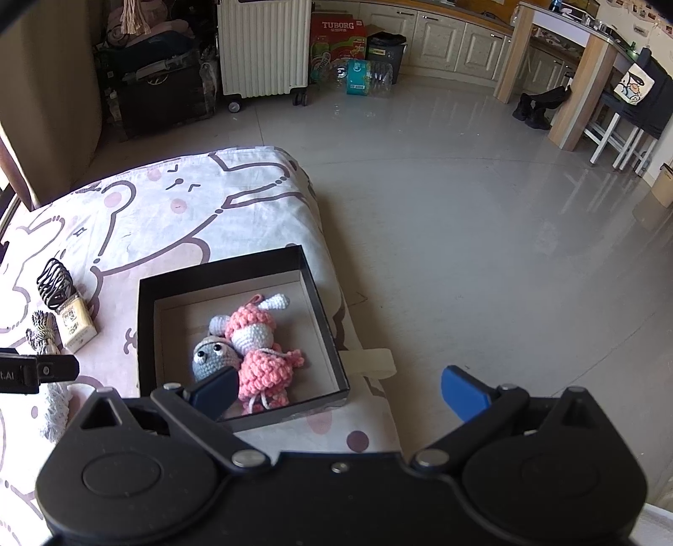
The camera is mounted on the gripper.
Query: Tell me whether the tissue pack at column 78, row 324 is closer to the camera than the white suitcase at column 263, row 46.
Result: yes
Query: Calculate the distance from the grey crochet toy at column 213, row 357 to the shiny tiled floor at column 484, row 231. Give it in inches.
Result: 29.2
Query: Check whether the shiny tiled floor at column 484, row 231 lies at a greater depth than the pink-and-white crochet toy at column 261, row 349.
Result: yes
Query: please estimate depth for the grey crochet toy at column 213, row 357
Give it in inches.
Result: 11.3
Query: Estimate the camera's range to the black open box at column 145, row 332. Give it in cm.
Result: 29.5
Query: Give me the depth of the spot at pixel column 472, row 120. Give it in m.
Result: 1.236
